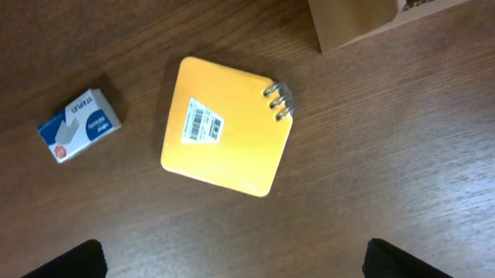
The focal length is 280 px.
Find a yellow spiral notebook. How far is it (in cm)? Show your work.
Position in the image: (231, 119)
Opposite edges: (170, 111), (285, 143)
Span in the image = √((285 - 170)² + (143 - 111)²) = 119 px
Physical span ≈ 7.9 cm
Depth = focal length · physical span / span in the image = 280 · 7.9 / 119 = 18.6 cm
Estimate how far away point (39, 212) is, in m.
0.230
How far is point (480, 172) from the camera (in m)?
0.194
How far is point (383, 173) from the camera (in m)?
0.199
